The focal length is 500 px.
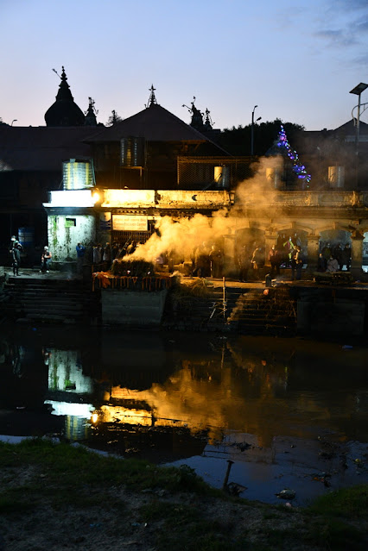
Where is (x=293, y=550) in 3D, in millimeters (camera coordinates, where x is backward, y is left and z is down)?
(-5809, -1262, 3182)

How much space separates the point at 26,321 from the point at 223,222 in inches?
404

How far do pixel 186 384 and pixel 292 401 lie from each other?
9.65ft

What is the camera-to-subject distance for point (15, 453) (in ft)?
28.1

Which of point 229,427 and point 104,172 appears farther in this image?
point 104,172

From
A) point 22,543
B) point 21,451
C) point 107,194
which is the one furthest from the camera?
point 107,194

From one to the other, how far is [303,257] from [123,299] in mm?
14538

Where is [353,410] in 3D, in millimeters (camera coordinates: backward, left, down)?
(-12070, -4073, 3234)

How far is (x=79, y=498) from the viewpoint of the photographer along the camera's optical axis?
6.98m

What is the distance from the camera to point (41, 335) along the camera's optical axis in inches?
734

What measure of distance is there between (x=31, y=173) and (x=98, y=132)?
5.53 metres

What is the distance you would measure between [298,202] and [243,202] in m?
2.60

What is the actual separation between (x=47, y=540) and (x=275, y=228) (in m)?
19.7

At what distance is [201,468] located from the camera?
8.91 meters

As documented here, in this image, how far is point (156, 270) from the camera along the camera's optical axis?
2233 cm

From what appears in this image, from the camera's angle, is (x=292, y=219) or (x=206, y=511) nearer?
(x=206, y=511)

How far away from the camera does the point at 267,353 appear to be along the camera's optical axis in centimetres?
1680

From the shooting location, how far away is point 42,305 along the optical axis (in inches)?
837

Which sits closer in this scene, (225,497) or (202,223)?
(225,497)

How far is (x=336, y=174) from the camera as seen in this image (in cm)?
2452

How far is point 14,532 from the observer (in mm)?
6141

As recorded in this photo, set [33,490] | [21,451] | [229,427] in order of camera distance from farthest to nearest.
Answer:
1. [229,427]
2. [21,451]
3. [33,490]

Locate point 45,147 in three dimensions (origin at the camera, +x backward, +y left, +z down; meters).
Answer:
(-35.00, 9.65, -8.96)
